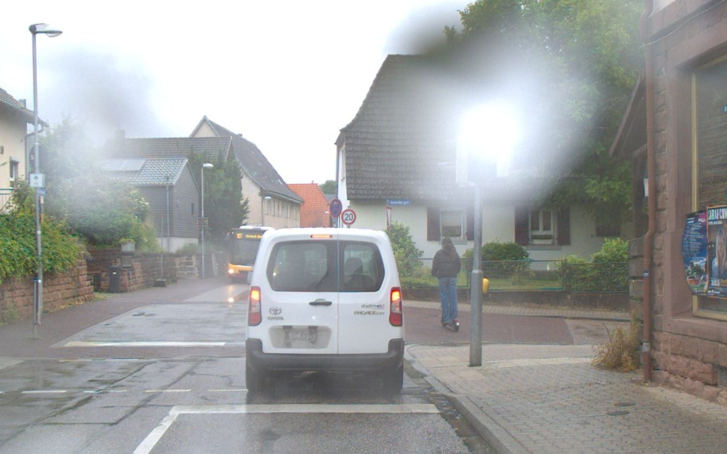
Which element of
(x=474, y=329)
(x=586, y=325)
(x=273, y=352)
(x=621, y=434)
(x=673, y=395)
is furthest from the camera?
(x=586, y=325)

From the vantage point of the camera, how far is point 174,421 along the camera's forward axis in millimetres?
8466

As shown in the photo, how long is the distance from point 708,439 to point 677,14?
434cm

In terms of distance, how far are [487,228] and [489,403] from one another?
28.1m

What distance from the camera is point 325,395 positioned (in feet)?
32.5

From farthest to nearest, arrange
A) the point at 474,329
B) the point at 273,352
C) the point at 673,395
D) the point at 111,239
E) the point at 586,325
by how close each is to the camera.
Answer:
the point at 111,239 → the point at 586,325 → the point at 474,329 → the point at 273,352 → the point at 673,395

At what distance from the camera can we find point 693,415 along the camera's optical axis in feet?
25.5

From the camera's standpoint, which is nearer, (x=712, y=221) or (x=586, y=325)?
(x=712, y=221)

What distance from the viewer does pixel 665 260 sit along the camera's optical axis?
9.68 metres

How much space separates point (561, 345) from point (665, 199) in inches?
252

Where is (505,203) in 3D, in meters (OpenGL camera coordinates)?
(5.62, 0.88, -36.85)

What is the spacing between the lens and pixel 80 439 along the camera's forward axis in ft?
25.0

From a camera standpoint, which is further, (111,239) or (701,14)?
(111,239)

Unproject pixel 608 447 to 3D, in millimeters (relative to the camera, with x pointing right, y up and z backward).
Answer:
(1787, -1534, -6749)

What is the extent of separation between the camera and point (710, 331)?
28.4 feet

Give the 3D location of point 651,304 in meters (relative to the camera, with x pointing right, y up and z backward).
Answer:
(3.05, -0.79, -9.83)

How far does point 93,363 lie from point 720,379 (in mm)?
8636

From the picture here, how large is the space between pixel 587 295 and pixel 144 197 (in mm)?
23979

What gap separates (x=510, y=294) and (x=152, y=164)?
34521mm

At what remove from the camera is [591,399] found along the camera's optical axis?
29.7 ft

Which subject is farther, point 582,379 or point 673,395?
point 582,379

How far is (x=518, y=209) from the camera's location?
121 feet

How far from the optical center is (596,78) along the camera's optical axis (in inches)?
1161
